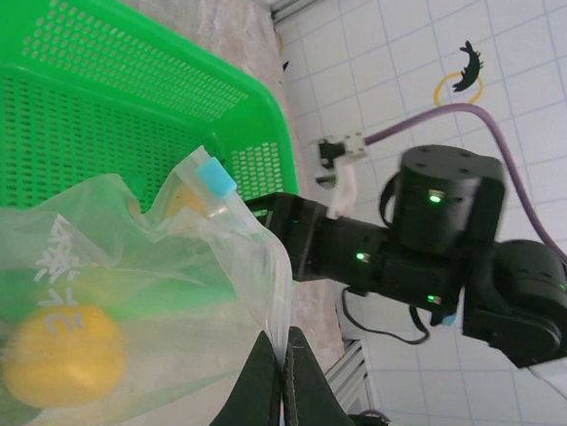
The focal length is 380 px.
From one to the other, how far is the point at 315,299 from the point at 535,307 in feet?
1.565

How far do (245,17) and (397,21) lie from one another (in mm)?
287

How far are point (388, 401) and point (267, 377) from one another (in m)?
0.850

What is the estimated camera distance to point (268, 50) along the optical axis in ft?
2.424

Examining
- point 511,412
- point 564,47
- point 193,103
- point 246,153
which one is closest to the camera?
point 193,103

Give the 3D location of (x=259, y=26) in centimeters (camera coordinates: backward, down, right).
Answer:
(-72.7, -35.5, -4.6)

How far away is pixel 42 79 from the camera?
350mm

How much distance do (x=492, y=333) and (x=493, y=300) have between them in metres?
0.022

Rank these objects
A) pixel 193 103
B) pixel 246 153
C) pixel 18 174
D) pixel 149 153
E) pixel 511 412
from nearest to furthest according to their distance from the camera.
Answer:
pixel 18 174 < pixel 149 153 < pixel 193 103 < pixel 246 153 < pixel 511 412

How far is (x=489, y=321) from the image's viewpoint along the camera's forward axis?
0.811ft

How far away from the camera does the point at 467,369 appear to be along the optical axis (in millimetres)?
717

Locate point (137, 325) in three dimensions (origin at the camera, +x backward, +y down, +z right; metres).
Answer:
(-0.257, 0.076, -0.100)

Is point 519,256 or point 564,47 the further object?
point 564,47

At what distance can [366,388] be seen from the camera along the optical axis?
803 mm

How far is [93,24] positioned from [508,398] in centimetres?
83.7

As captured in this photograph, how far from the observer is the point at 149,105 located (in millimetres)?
446

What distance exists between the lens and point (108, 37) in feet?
1.116

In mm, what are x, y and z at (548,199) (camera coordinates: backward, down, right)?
(-630, -22, 434)

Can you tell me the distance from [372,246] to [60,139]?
0.299 meters

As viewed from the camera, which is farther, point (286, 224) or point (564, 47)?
point (564, 47)

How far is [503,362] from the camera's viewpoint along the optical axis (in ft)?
2.242

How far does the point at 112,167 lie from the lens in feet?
1.298

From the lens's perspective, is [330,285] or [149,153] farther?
[330,285]
